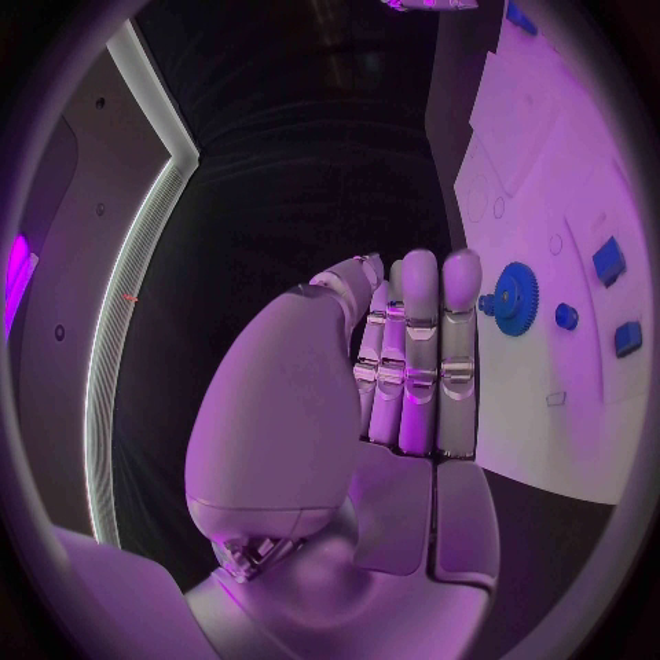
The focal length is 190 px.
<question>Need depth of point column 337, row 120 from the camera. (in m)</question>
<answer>0.764 m.</answer>
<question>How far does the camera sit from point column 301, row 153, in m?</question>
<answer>0.771 m.</answer>
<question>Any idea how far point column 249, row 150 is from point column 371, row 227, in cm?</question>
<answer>82.9 cm.</answer>
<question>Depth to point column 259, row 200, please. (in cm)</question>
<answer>77.4 cm.</answer>
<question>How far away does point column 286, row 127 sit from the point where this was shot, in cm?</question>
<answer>80.3 cm.</answer>
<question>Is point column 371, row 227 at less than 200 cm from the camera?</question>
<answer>Yes.</answer>
